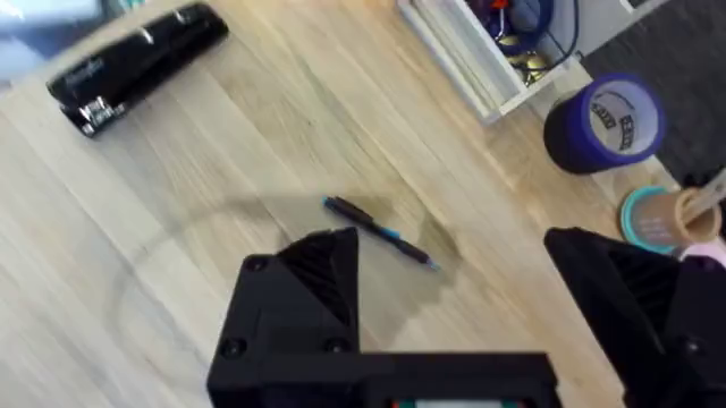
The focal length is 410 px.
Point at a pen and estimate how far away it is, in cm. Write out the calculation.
Position in the image: (336, 204)
Edges: (326, 198), (435, 263)
Apparent size = sqrt((435 - 326)^2 + (263 - 198)^2) = 127 px
True size ≈ 13.8 cm
Distance from the camera = focal length * true size / apparent size = 410 * 13.8 / 127 = 44.6 cm
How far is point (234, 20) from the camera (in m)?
0.456
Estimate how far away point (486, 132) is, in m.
0.483
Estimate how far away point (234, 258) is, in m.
0.426
